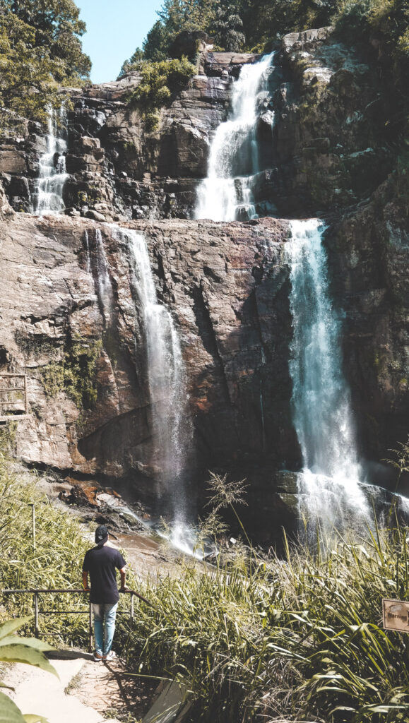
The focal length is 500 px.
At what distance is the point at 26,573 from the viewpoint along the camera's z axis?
5.42 metres

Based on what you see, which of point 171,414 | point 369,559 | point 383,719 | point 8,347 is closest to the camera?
point 383,719

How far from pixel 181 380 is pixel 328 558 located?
446 inches

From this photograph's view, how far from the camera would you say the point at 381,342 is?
14242mm

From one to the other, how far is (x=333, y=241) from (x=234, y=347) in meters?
4.76

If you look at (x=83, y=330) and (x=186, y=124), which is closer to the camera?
(x=83, y=330)

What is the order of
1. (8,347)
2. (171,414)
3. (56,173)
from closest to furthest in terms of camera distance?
(8,347) < (171,414) < (56,173)

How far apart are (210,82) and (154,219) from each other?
774cm

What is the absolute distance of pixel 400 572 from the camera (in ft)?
9.21

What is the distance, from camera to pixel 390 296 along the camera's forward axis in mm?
14320

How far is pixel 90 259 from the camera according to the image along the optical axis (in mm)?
14047

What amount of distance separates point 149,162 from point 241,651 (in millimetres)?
20115

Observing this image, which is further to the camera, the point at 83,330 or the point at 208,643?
the point at 83,330

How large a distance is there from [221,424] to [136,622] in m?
10.2

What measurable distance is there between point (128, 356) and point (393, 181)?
9.27m

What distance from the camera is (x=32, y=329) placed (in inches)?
499

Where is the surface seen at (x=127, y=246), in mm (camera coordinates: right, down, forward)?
(-2248, -3372, 14477)

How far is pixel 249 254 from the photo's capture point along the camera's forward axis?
51.4ft

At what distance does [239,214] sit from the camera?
62.4ft

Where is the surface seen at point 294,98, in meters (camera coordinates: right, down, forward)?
(3.68, -10.80, 20.36)

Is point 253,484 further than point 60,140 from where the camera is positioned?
No

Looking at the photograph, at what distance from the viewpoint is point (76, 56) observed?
1019 inches

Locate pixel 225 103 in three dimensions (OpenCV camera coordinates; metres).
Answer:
(0.94, -11.40, 21.89)
